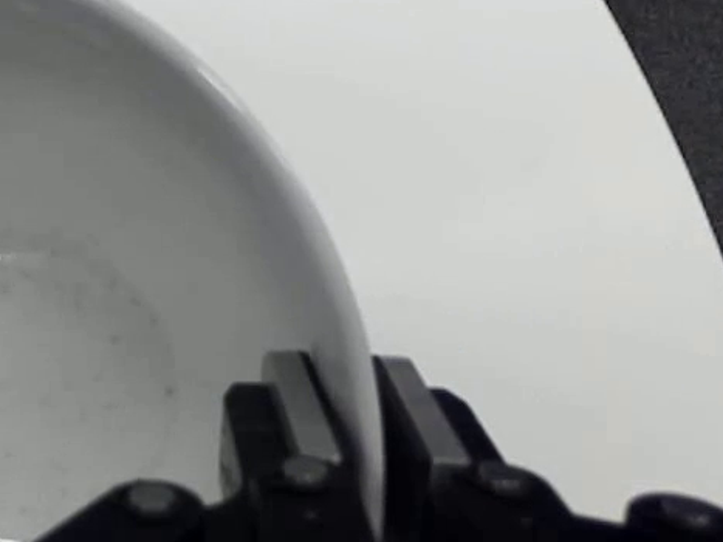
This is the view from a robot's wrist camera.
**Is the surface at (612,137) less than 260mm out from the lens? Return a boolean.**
false

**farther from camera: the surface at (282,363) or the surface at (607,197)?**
the surface at (607,197)

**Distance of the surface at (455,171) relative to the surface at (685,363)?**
123mm

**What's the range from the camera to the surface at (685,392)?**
462mm

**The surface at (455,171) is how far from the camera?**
424mm

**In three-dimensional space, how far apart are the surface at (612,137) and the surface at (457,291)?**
92mm

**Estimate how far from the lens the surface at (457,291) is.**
420mm

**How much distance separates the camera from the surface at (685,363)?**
463mm

